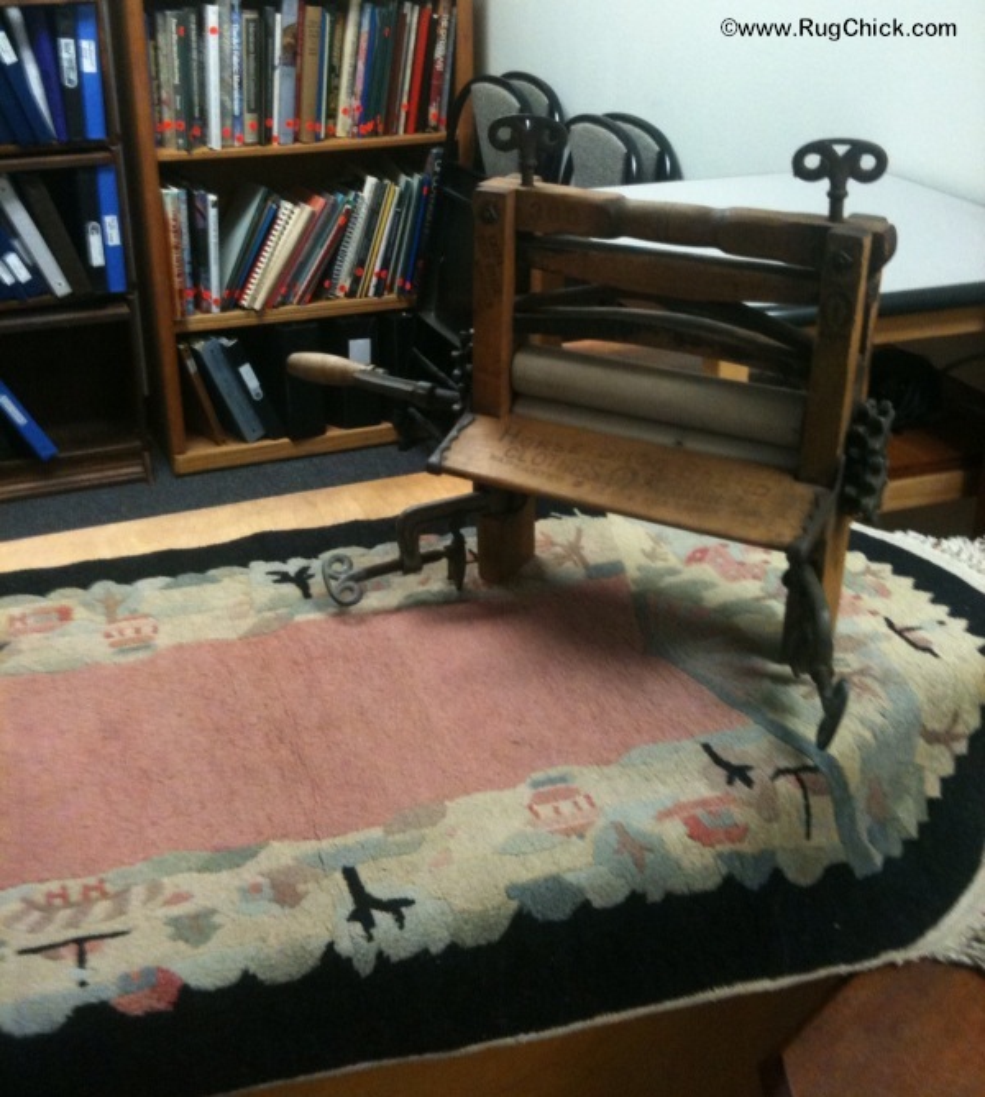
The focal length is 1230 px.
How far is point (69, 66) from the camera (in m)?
2.457
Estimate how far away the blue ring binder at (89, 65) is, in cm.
247.5
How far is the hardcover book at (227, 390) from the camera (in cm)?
295.1
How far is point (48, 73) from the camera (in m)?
2.449
